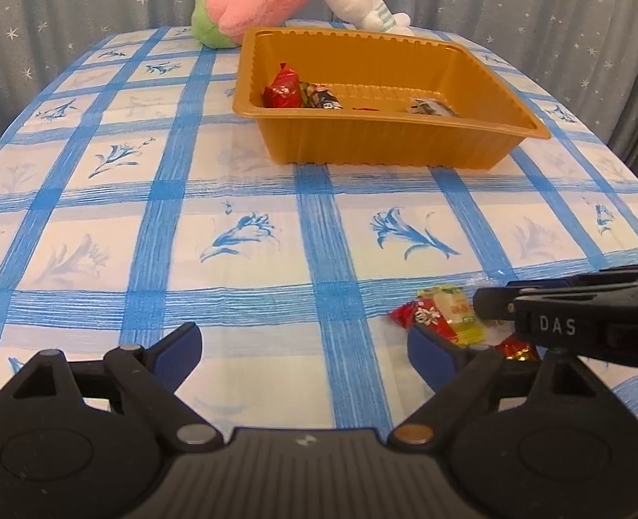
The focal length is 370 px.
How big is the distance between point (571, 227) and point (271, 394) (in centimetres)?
29.2

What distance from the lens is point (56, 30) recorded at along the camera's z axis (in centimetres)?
55.5

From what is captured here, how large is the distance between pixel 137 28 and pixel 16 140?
18.45 inches

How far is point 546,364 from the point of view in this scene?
0.080 meters

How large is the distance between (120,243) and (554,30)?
1.202 meters

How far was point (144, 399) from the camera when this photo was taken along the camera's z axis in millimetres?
69

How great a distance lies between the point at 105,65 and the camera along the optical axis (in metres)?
0.442

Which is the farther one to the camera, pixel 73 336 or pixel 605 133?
pixel 605 133

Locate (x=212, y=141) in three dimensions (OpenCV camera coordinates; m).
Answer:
(-0.097, -0.107, 0.317)

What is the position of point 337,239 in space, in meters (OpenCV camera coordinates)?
(0.012, -0.014, 0.251)

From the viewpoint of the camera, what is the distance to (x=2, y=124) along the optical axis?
693 millimetres

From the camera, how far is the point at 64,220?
0.238 meters

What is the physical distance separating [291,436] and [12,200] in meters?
0.333

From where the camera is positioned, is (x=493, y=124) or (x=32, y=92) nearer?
(x=493, y=124)

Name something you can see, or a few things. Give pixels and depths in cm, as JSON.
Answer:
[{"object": "tray", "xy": [391, 144], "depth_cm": 28.5}]

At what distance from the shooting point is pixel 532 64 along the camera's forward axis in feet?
2.793

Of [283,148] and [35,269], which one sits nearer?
[35,269]

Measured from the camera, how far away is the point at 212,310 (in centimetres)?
20.6
